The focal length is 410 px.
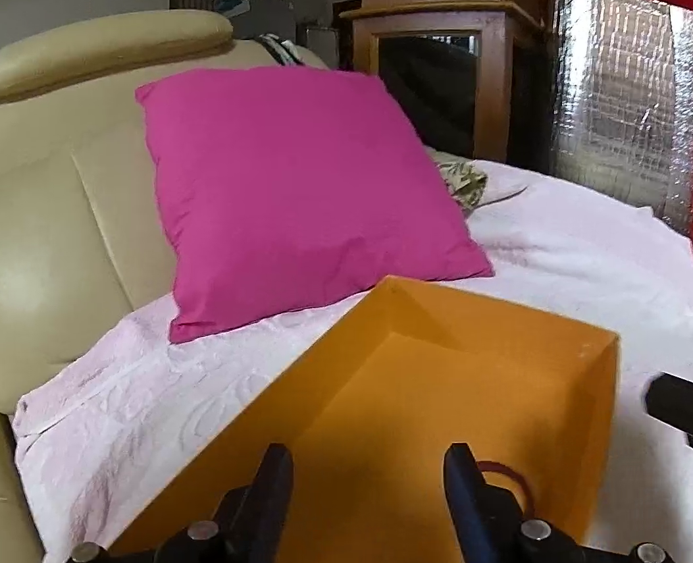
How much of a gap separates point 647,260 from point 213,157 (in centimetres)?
60.5

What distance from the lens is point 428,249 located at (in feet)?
1.530

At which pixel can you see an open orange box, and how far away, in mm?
(497, 359), 319 mm

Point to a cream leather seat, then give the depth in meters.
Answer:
(37, 214), 0.385 meters

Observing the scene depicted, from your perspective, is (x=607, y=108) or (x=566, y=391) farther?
(x=607, y=108)

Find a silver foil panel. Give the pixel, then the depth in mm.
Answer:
(629, 96), 740 mm

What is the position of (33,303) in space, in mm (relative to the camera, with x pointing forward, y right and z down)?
(364, -360, 7)

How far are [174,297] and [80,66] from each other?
450mm

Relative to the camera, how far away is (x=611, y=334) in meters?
0.247

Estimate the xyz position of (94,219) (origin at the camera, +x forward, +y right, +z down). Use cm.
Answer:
(41.7, -30.1, -8.6)

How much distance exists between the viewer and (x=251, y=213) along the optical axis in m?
0.396

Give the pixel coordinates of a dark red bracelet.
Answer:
(504, 475)

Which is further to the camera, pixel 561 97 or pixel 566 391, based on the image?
pixel 561 97

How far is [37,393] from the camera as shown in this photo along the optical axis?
1.105ft

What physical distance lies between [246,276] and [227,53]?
22.88 inches

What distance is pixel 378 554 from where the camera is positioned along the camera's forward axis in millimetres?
185

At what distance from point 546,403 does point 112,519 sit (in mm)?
340

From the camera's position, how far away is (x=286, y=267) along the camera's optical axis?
15.76 inches

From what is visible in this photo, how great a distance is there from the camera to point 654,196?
2.598 ft

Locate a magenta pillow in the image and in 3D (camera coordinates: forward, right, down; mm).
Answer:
[300, 188], at (420, -49, -99)

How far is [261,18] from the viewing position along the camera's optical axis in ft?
11.851

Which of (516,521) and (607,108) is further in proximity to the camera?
(607,108)
